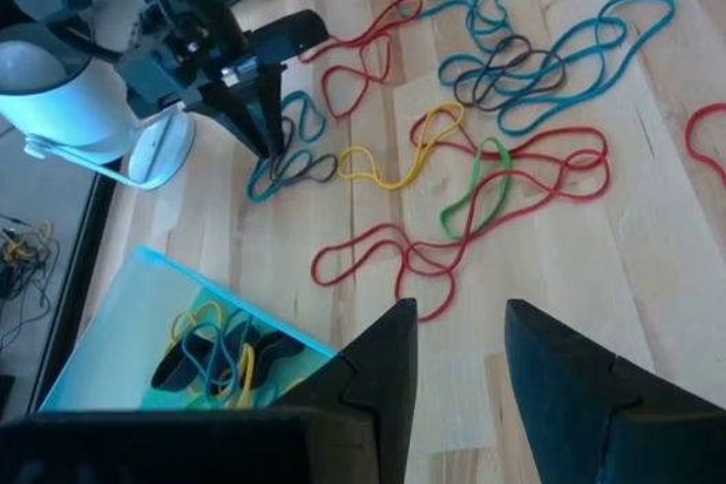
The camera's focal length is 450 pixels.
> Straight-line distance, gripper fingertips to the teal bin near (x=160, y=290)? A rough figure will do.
36 cm in a straight line.
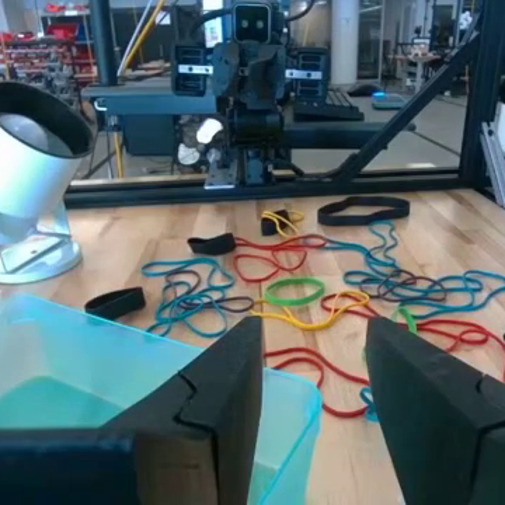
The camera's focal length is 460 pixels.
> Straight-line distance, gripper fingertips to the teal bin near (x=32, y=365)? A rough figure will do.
35 cm in a straight line.
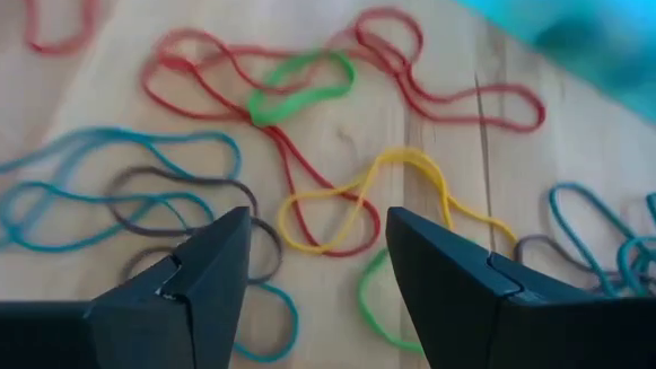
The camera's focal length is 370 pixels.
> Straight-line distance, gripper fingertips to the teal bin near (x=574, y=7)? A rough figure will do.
22 cm in a straight line.
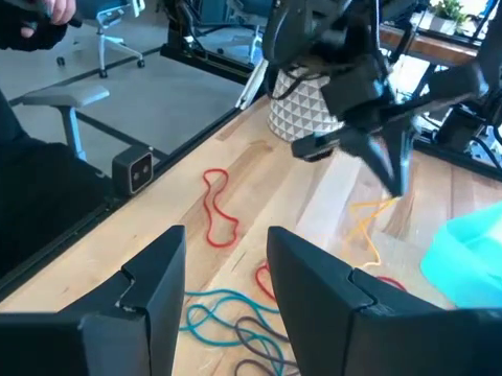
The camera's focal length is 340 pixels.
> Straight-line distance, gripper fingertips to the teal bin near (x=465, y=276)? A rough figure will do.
36 cm in a straight line.
